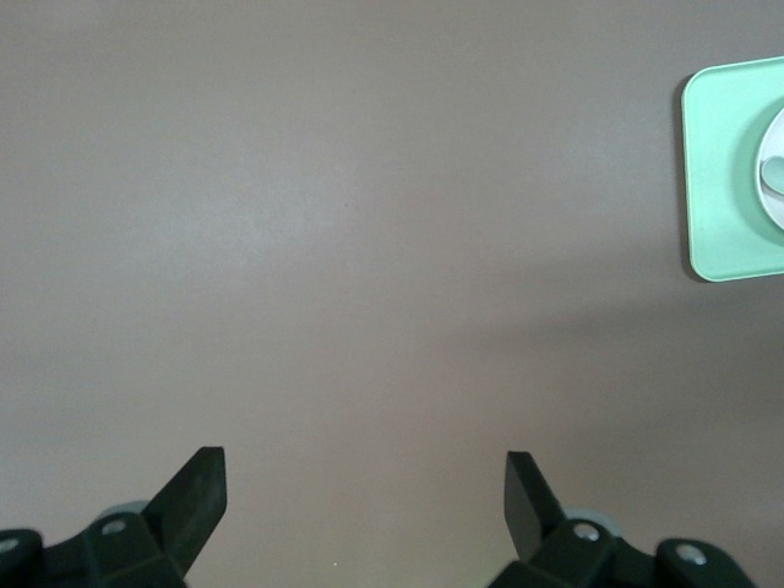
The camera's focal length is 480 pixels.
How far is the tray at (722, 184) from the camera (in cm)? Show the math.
Actual span ≈ 26.9 cm
Edges: (731, 64), (731, 279)
Span in the image = 279 - 64 = 215 px
Distance from the camera = focal length · actual span / span in the image = 480 · 26.9 / 215 = 60.1 cm
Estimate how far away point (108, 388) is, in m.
0.66
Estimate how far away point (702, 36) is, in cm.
58.2
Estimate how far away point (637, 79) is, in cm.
59.0
